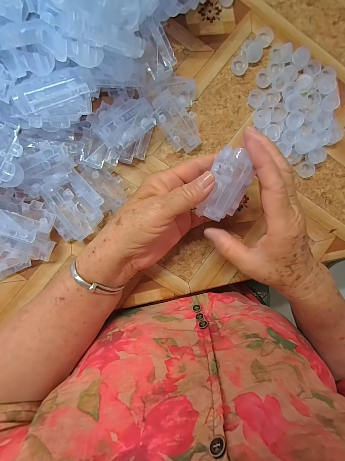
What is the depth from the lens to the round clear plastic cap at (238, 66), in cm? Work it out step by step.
Opposite edges: (239, 54), (239, 76)
True size across the view ≈ 2.8 cm
Apparent size = 76 - 54 = 22 px
Focal length ≈ 220 px
Distance from the camera = focal length × true size / apparent size = 220 × 2.8 / 22 = 28.0 cm
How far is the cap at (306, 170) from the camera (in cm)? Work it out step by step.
Opposite edges: (296, 169), (315, 169)
True size across the view ≈ 2.6 cm
Apparent size = 315 - 296 = 19 px
Distance from the camera = focal length × true size / apparent size = 220 × 2.6 / 19 = 30.1 cm
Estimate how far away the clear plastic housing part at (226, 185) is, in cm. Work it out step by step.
Opposite edges: (241, 147), (214, 221)
True size across the view ≈ 7.7 cm
Apparent size = √((241 - 214)² + (221 - 147)²) = 79 px
Distance from the camera = focal length × true size / apparent size = 220 × 7.7 / 79 = 21.4 cm
